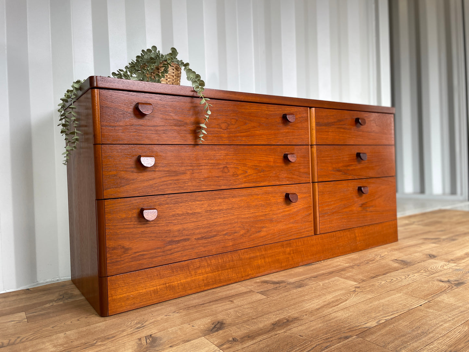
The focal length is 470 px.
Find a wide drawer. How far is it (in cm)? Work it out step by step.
Location: (198, 167)
Edges: (103, 170), (309, 163)
Size in the image = sqrt((309 - 103)**2 + (170 - 163)**2) = 206 px
Actual size ~ 74.8 cm
Distance = focal length * actual size / size in the image = 470 * 74.8 / 206 = 170.7 cm
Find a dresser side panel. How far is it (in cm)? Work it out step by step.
Location: (84, 207)
Edges: (82, 96), (97, 310)
Size in the image = sqrt((97 - 82)**2 + (310 - 96)**2) = 215 px
Actual size ~ 76.2 cm
Distance = focal length * actual size / size in the image = 470 * 76.2 / 215 = 166.6 cm
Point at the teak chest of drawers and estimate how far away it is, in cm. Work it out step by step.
Location: (219, 189)
Edges: (69, 205), (393, 168)
Size in the image = sqrt((393 - 69)**2 + (205 - 168)**2) = 326 px
Actual size ~ 121.6 cm
Distance = focal length * actual size / size in the image = 470 * 121.6 / 326 = 175.3 cm
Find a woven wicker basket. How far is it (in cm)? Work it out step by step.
Location: (169, 75)
Edges: (147, 73), (180, 75)
Size in the image = sqrt((180 - 147)**2 + (75 - 73)**2) = 33 px
Actual size ~ 12.4 cm
Distance = focal length * actual size / size in the image = 470 * 12.4 / 33 = 176.6 cm
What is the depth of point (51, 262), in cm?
193.3
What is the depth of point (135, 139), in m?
1.569
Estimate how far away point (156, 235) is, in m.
1.603
